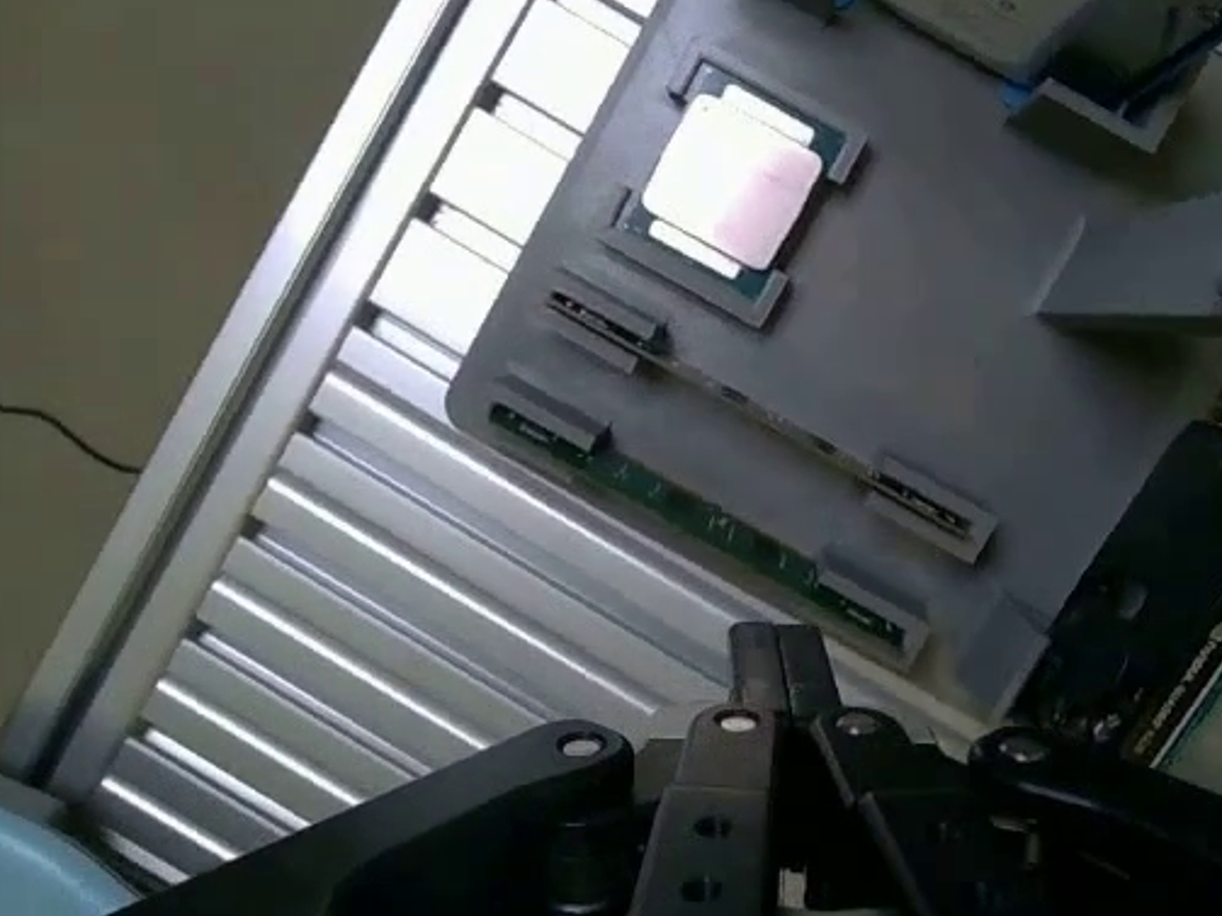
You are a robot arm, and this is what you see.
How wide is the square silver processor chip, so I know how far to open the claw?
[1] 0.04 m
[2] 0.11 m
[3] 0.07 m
1
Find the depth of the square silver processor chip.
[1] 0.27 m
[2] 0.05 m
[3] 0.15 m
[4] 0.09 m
1
